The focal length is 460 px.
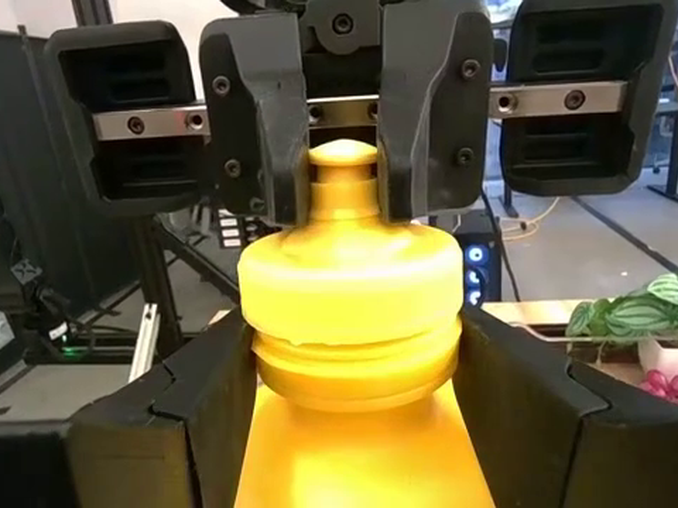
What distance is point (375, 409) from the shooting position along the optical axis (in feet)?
0.26

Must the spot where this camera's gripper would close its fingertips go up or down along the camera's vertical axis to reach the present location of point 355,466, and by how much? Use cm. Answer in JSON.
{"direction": "down", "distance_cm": 2.0}

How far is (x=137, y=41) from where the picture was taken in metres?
0.14

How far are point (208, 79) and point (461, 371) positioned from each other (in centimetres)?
10.1

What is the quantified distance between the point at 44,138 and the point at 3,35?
1.854 feet

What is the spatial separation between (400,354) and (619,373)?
24.27 inches

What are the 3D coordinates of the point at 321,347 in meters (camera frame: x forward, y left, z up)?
(0.079, 0.003, -0.016)

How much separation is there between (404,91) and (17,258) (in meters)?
0.79

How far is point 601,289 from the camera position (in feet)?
8.70

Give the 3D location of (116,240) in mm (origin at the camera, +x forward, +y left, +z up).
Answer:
(3266, 1622, 98)

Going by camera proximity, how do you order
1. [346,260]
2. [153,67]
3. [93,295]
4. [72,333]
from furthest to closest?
[93,295], [72,333], [153,67], [346,260]

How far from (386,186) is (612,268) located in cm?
327.7

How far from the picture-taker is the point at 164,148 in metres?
0.16

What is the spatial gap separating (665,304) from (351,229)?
548 millimetres

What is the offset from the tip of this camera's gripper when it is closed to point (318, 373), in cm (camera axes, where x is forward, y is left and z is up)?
(-3.1, 0.9, -0.3)

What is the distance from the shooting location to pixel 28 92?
252.0cm

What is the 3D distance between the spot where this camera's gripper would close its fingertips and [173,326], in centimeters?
64.4

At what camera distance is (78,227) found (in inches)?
114.54

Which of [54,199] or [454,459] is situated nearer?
[454,459]

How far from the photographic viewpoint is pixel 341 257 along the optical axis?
7.8cm

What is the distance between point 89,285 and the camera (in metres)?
3.00

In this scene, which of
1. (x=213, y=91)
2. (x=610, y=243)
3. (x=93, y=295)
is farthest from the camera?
(x=610, y=243)

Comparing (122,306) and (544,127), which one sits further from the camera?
(122,306)

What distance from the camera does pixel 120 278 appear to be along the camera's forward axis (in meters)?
3.30

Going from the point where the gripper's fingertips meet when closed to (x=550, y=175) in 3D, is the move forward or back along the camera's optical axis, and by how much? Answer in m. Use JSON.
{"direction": "forward", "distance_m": 0.045}

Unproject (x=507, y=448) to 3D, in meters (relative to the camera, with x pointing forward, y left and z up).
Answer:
(0.081, -0.029, -0.034)
